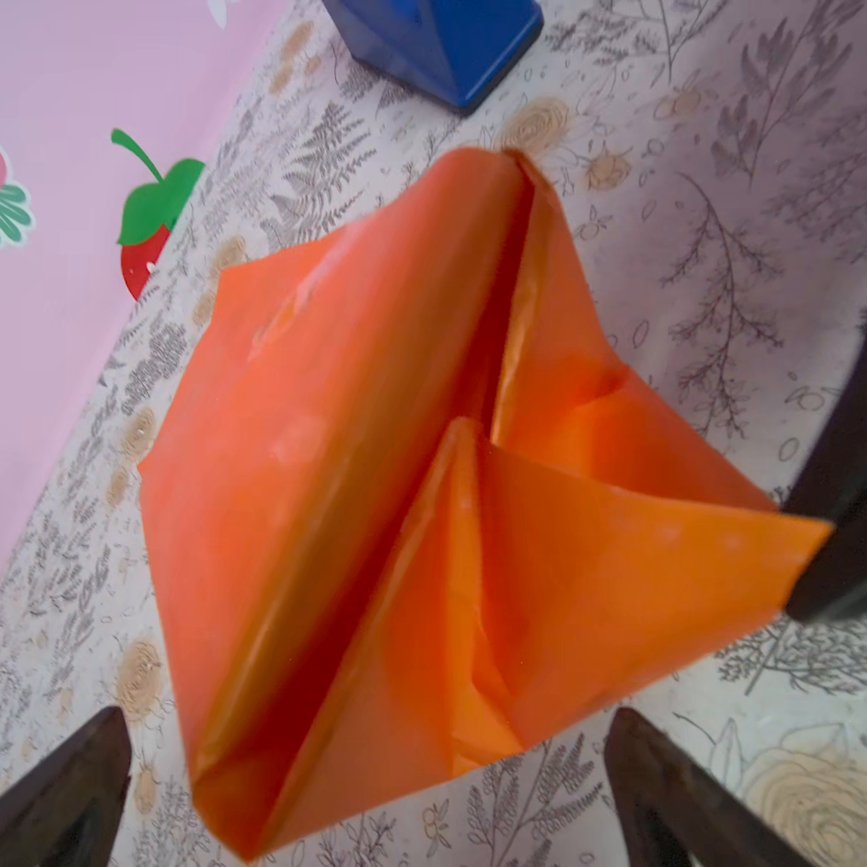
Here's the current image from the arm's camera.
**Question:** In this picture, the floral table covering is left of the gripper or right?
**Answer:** Pretty sure it's right.

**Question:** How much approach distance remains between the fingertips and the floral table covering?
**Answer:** Still 6.6 inches.

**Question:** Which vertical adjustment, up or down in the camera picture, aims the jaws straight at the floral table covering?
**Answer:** The gripper should go up.

